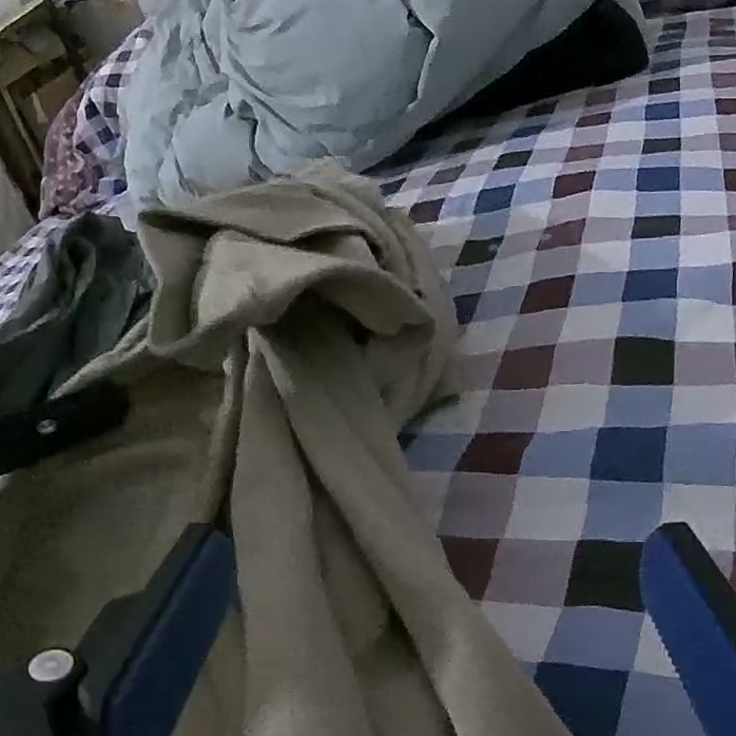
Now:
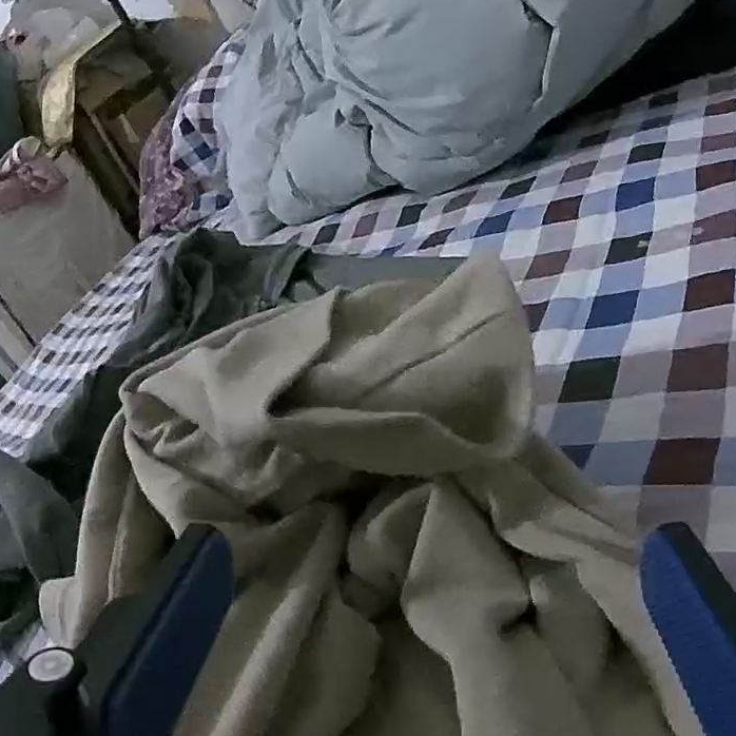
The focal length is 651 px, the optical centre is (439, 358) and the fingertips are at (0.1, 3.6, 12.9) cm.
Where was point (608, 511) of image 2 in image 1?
[417, 494]
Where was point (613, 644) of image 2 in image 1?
[395, 615]
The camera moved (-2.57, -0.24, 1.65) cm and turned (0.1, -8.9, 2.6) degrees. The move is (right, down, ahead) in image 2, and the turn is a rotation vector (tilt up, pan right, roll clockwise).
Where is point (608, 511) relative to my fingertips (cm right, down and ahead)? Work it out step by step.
In image 1: (417, 494)
Lens distortion: too large to triangulate
Estimated depth ~ 17.6 cm
Right of the camera ~ 4.8 cm
Down from the camera ~ 4.3 cm
Offset = (right, down, depth) - fingertips = (4.8, 4.3, 17.6) - (0.1, 3.6, 12.9) = (4.7, 0.7, 4.7) cm
Between the fingers? no
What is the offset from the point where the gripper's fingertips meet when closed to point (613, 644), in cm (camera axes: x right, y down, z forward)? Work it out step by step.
In image 1: (395, 615)
Lens distortion: too large to triangulate
Estimated depth ~ 14.5 cm
Right of the camera ~ 4.3 cm
Down from the camera ~ 7.0 cm
Offset = (right, down, depth) - fingertips = (4.3, 7.0, 14.5) - (0.1, 3.6, 12.9) = (4.2, 3.4, 1.6) cm
Between the fingers? no
